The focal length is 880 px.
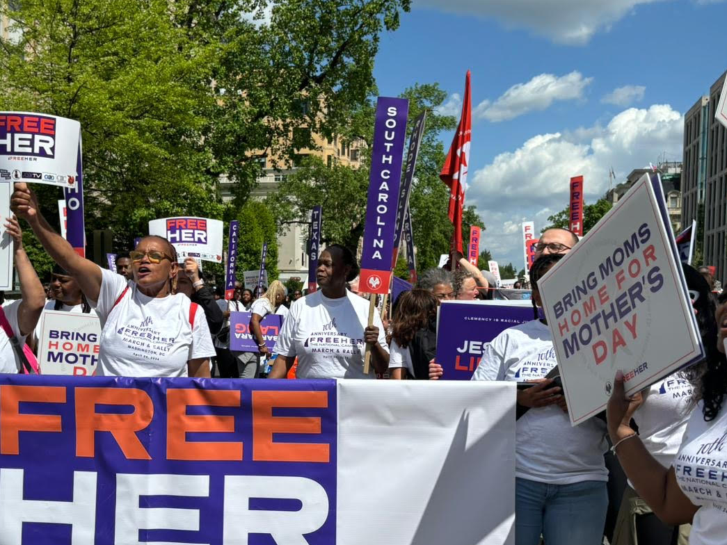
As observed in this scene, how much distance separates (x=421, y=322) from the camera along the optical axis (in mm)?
6420

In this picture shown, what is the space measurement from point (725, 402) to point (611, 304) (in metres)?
0.43

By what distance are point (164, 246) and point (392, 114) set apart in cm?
276

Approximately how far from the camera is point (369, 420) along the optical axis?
369 cm

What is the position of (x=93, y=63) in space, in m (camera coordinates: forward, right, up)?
(19.18, -5.87, 4.54)

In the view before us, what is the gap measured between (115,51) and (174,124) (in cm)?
243

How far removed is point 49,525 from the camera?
3722 millimetres

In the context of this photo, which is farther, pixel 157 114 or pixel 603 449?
pixel 157 114

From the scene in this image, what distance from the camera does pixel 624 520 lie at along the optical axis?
3.59 metres

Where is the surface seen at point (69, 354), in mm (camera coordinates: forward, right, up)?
(6931, -2361, -659)

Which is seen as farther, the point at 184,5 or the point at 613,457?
the point at 184,5

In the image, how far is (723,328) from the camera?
247 centimetres

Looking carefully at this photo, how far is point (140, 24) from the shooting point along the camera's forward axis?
20190mm

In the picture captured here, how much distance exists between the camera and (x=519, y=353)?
3953mm

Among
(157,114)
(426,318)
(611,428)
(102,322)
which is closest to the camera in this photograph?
(611,428)

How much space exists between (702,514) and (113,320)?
3173 millimetres

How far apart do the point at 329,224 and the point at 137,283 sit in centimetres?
4809

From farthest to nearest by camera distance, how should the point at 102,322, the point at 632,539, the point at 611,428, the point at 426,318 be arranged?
the point at 426,318 → the point at 102,322 → the point at 632,539 → the point at 611,428

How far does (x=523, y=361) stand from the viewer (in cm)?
392

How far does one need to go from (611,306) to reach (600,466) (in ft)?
3.92

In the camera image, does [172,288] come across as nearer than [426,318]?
Yes

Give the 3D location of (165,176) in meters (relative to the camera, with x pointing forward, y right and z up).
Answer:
(21.33, -4.81, 2.33)

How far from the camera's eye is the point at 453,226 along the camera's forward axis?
8294mm
